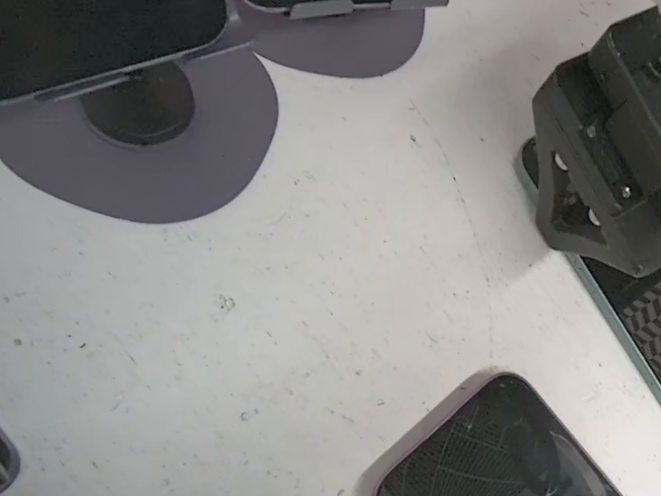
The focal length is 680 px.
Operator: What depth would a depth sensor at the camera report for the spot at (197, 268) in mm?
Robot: The distance between the camera and the spot at (197, 268) comes out to 277 mm.
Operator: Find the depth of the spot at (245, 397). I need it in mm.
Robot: Seen from the camera, the spot at (245, 397) lies at a depth of 260 mm.
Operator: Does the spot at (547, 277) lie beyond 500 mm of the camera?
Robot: no
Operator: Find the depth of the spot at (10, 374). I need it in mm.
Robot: The spot at (10, 374) lies at roughly 261 mm from the camera.
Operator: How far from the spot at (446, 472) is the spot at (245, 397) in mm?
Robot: The straight-line distance between the spot at (245, 397) and the spot at (446, 472) is 71 mm.
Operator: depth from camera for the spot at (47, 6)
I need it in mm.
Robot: From where the picture was taken, the spot at (47, 6) is about 229 mm away.
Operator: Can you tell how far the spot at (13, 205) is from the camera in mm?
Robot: In camera coordinates, the spot at (13, 205) has a depth of 283 mm.
